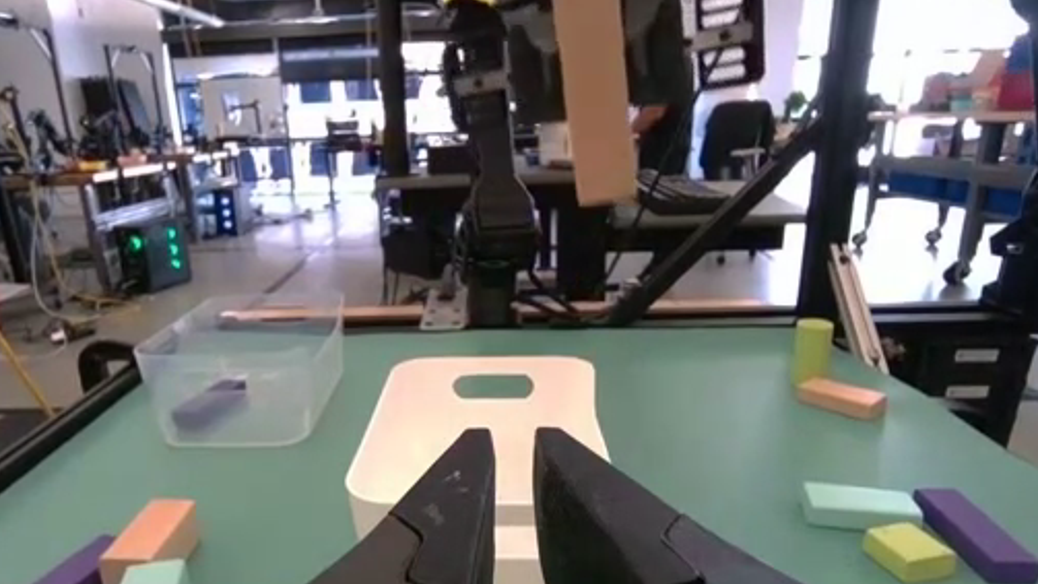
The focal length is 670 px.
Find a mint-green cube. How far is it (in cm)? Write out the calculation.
Pixel: (157, 576)
Edge pixels: (124, 576), (188, 576)
Size in the image = 188 - 124 = 64 px
Physical size: about 3.3 cm
Distance = focal length * physical size / size in the image = 670 * 3.3 / 64 = 34.5 cm
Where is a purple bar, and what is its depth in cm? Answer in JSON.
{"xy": [1006, 564], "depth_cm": 34.5}
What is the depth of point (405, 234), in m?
1.33
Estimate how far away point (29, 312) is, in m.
3.80
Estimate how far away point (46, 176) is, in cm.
358.5
